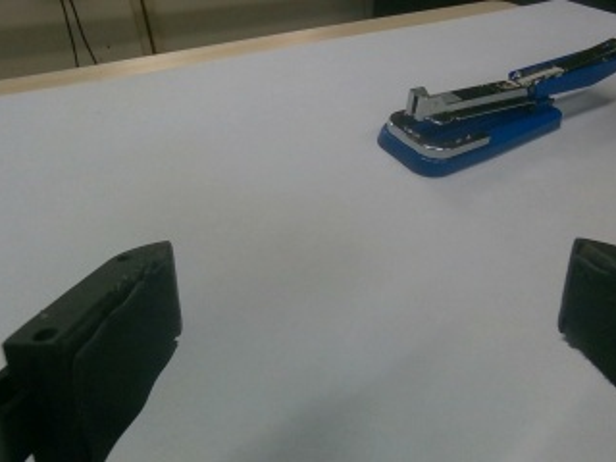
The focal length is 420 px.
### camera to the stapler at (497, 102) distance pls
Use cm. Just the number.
26.5

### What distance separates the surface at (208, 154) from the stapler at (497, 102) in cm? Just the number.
18.8

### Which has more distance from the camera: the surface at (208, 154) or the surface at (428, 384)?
surface at (208, 154)

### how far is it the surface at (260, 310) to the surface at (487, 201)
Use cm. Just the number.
14.1

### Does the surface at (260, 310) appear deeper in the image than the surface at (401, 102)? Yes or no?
No.

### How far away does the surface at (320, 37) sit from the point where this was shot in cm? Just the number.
48.8

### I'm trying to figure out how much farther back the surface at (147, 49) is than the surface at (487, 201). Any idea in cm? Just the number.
113.4

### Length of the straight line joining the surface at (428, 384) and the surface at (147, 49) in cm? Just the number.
148.1

